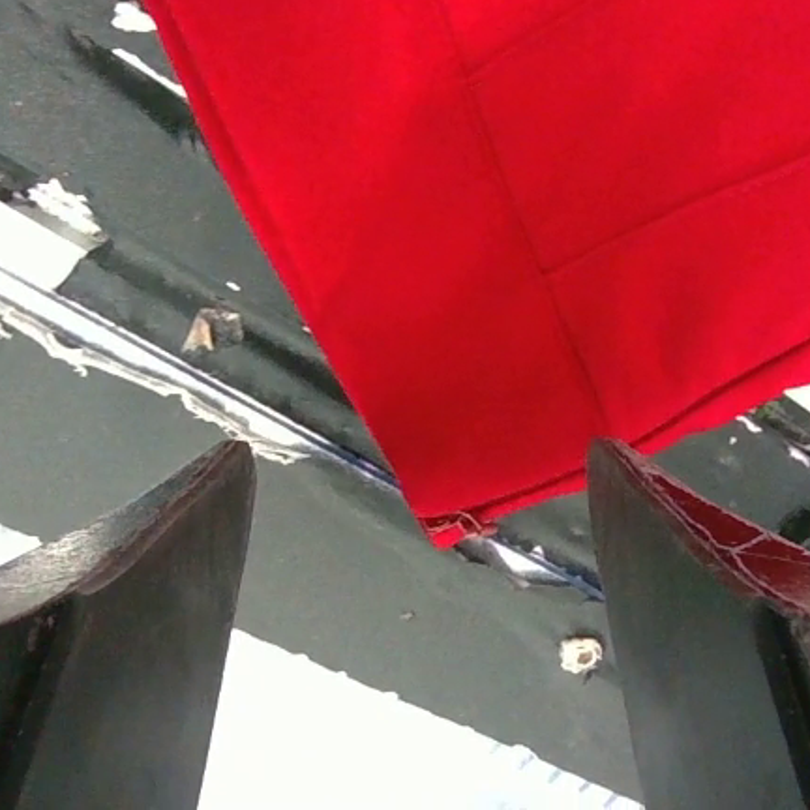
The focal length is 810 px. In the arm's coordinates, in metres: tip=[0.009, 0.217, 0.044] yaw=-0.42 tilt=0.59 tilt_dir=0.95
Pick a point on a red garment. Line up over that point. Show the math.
Red garment: pixel (647, 154)
Spot straight below the gripper: (401, 404)
Gap right in the picture ≈ 0.049 m
Gap up in the picture ≈ 0.052 m
Picture right, in the arm's axes = (cos(yaw), sin(yaw)) = (cos(-0.42), sin(-0.42)) = (0.913, -0.408)
Picture up, in the arm's axes = (-sin(yaw), cos(yaw)) = (0.408, 0.913)
Move = gap right · picture right + gap up · picture up = 0.049 · (0.913, -0.408) + 0.052 · (0.408, 0.913) = (0.066, 0.027) m
New position = tip + move = (0.009, 0.217) + (0.066, 0.027) = (0.075, 0.244) m
Length of the move = √(0.066² + 0.027²) = 0.071 m
Lined up before the move (within 0.02 m)? 0.071 ≥ 0.02, so no
